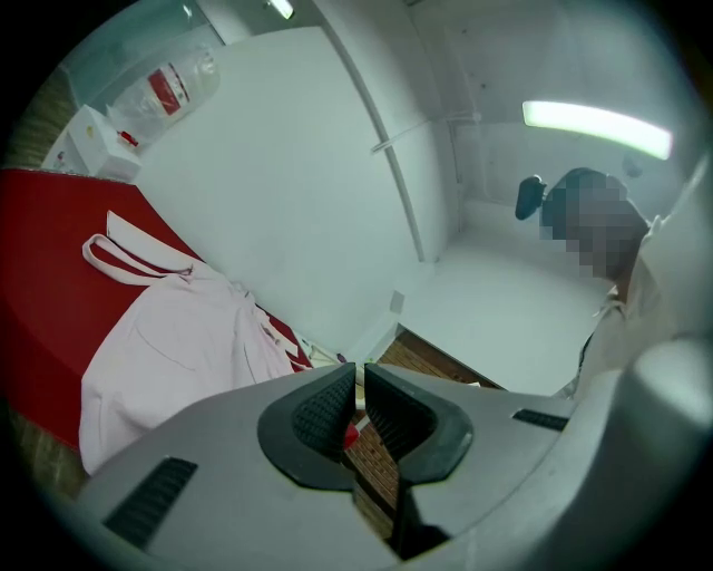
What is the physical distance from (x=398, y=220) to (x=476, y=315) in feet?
3.68

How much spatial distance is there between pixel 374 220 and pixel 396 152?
53.8cm

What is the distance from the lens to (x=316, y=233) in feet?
3.23

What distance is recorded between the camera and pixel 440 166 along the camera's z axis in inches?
54.68

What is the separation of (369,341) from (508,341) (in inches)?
49.88

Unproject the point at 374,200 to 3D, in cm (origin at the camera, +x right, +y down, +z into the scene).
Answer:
(10.2, -60.9, 116.3)

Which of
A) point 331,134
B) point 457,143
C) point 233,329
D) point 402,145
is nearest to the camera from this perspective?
point 233,329

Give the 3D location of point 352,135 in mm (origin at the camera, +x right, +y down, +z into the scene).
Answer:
(-54, -934, 865)

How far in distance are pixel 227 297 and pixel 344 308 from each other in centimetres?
88.8

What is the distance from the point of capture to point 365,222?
3.906 ft

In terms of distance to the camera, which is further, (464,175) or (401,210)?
(464,175)

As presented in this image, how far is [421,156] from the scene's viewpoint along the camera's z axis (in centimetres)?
119.7

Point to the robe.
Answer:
(167, 346)

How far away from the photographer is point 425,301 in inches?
65.51

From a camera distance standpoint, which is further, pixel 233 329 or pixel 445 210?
pixel 445 210

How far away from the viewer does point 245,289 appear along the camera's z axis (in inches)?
32.39

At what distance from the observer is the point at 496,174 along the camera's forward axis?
127.5 cm

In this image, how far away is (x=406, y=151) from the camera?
1.08 meters
